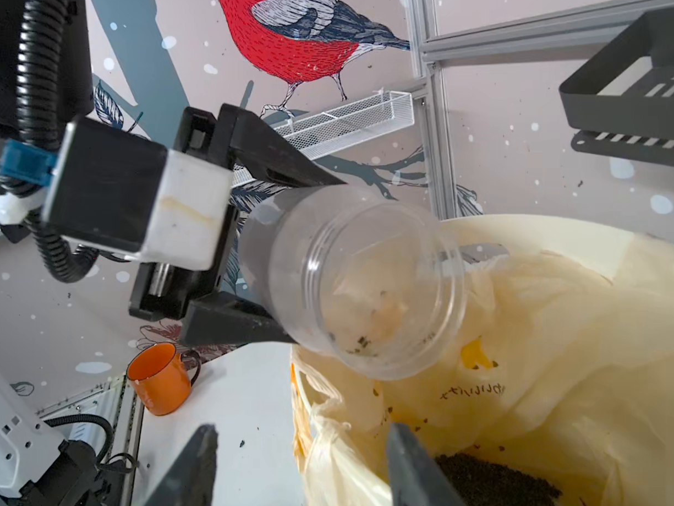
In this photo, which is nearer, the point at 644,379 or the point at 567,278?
the point at 644,379

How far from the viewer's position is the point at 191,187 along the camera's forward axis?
0.338 ft

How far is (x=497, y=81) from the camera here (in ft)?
2.10

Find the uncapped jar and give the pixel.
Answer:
(357, 281)

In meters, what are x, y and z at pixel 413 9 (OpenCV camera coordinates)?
(0.142, -0.430, 0.697)

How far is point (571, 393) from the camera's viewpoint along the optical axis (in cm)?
35.2

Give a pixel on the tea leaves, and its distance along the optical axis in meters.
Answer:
[500, 493], 0.441 meters

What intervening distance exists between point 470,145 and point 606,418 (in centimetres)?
52.1

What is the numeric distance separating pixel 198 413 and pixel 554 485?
0.51 m

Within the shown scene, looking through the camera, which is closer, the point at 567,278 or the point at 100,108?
the point at 567,278

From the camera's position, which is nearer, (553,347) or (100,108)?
(553,347)

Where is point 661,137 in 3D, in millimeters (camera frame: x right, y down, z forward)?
(246, -83, 307)

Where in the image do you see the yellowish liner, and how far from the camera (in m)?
(625, 332), 0.298 m

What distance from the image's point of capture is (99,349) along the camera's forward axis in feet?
2.37

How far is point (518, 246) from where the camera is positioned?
0.36 meters

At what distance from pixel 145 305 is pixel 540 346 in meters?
0.34

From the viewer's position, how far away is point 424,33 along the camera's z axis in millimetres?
710

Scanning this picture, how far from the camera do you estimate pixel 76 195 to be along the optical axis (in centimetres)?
9.0

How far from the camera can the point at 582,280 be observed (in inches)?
12.89

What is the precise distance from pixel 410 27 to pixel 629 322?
2.057 feet
